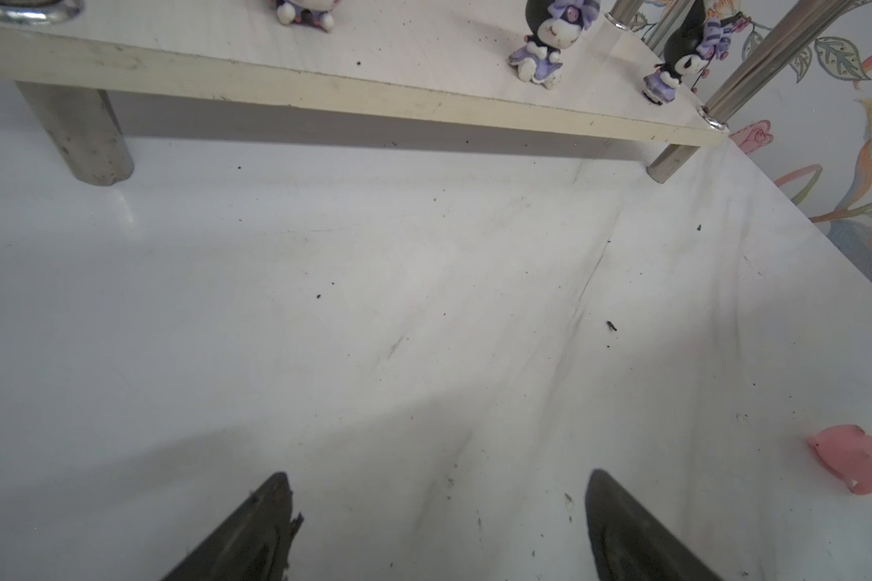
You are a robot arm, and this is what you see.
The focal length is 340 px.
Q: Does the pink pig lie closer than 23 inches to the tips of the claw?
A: yes
